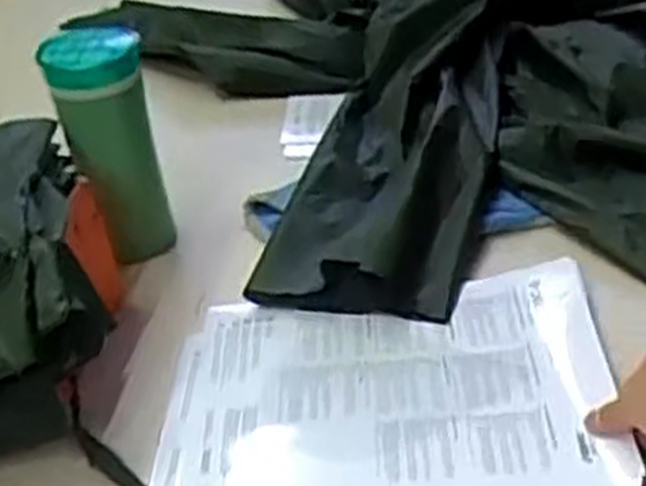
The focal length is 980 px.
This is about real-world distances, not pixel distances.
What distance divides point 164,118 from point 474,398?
1.683ft

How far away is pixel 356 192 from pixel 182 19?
40.2 centimetres

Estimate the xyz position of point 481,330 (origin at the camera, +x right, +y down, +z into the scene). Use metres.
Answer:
(0.116, 0.064, 0.711)

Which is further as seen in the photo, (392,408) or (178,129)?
(178,129)

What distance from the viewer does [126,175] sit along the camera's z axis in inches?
31.19

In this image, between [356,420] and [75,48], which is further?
[75,48]

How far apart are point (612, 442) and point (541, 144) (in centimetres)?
33.6

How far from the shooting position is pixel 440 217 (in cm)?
82.1

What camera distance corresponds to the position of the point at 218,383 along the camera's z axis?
697mm

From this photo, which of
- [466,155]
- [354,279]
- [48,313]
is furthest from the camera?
[466,155]

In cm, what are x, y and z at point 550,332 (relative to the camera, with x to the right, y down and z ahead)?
(16.3, 6.4, 69.3)

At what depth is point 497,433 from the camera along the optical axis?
0.642 meters

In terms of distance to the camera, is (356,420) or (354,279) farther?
(354,279)

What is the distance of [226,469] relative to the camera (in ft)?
2.067

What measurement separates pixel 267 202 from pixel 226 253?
6.56 inches

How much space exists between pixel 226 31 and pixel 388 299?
18.96 inches

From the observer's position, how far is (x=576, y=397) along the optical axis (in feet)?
2.103

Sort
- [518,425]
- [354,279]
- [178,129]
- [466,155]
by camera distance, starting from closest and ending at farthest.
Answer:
[518,425] → [354,279] → [466,155] → [178,129]

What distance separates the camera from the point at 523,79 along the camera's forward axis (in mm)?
983

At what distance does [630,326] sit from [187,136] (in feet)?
1.679

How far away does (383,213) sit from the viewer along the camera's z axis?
2.609 ft

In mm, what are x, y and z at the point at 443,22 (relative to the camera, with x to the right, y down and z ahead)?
(128, -234, 1028)

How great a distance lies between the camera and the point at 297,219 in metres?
0.808
